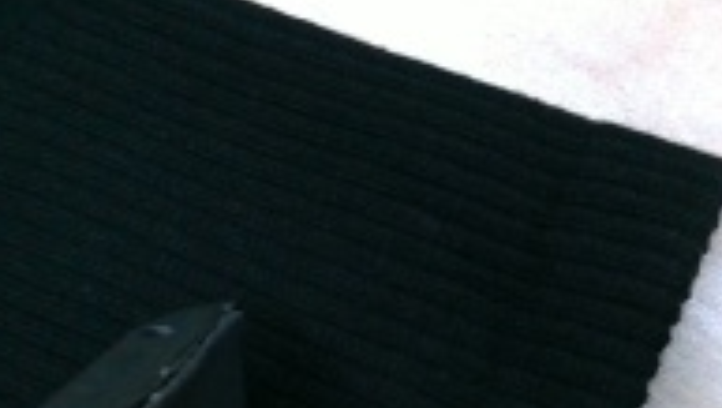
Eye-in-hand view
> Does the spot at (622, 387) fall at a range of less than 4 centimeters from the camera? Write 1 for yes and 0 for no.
0
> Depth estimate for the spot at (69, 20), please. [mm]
~130 millimeters
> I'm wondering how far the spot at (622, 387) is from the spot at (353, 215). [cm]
~3.9 centimeters
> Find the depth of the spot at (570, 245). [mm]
~97 millimeters
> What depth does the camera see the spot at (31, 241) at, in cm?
~10.6 centimeters
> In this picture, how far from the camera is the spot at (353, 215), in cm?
~9.8 centimeters
